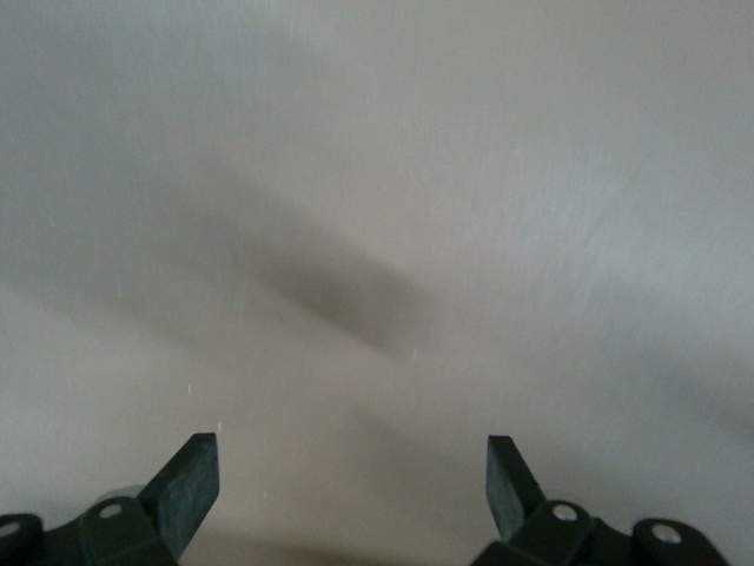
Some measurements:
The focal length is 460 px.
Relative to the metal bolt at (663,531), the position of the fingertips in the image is higher.
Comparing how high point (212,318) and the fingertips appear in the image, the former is higher.
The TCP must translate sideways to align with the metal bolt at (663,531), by 7.0 cm to the right.
